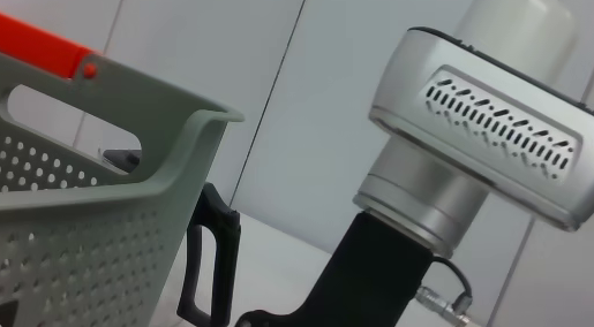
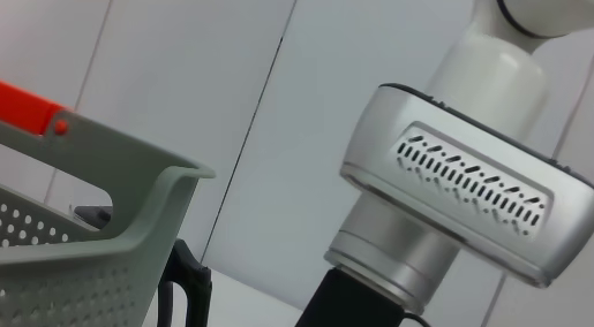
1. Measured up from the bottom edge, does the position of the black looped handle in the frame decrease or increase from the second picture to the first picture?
Increase
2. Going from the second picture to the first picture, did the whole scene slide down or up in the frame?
Up
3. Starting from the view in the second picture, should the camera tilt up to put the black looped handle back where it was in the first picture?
No
